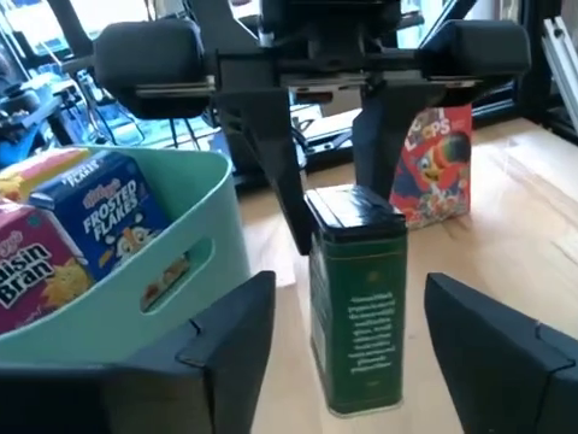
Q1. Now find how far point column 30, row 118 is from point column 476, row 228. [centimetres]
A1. Best guess: 171.8 cm.

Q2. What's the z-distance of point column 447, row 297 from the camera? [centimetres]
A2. I'd say 8.6 cm.

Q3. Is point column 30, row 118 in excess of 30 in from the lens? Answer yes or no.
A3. Yes.

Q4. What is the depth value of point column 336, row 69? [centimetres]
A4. I'd estimate 17.9 cm.

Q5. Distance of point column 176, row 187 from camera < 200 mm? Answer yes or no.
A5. No.

